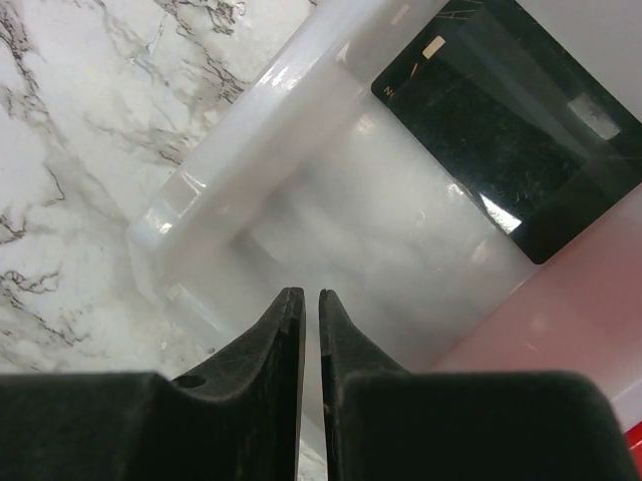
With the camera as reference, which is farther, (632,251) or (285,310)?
(632,251)

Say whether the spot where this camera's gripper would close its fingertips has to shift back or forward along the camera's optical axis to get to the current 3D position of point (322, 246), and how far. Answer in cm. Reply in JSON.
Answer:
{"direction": "forward", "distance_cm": 3.2}

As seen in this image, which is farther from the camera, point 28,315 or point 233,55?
point 28,315

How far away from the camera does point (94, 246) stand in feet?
0.641

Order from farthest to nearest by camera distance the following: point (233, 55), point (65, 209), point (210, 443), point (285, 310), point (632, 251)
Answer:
1. point (65, 209)
2. point (233, 55)
3. point (632, 251)
4. point (285, 310)
5. point (210, 443)

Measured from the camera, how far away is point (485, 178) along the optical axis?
168 millimetres

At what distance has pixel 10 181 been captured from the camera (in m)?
0.195

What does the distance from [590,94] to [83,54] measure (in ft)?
0.657

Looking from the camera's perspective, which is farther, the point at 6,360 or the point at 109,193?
the point at 6,360

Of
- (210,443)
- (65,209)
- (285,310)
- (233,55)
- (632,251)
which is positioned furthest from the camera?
(65,209)

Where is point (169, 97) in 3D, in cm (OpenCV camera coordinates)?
(-6.2, -5.9, 17.9)

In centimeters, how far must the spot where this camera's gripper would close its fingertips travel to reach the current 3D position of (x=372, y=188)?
5.4

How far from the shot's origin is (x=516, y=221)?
0.169 m

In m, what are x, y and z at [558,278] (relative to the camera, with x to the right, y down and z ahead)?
(0.091, 0.014, 0.165)

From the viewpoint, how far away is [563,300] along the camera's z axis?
0.158 metres

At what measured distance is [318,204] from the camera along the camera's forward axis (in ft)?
0.587

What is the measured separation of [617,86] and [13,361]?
29.0cm

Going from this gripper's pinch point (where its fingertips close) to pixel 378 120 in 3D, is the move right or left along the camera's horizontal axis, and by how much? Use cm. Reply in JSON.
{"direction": "right", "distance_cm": 2.6}

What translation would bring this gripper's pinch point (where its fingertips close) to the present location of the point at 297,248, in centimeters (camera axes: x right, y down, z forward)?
(-0.7, -1.7, 3.4)

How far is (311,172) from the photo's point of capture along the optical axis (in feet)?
0.580

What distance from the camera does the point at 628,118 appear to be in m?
0.158

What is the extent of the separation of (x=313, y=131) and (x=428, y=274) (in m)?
0.074

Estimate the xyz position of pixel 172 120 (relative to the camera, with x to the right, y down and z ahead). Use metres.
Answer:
(-0.062, -0.050, 0.181)

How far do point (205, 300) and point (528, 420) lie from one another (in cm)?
18.0

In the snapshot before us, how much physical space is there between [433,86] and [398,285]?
0.260 ft

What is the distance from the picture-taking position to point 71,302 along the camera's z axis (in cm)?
20.2

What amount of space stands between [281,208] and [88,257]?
0.303ft
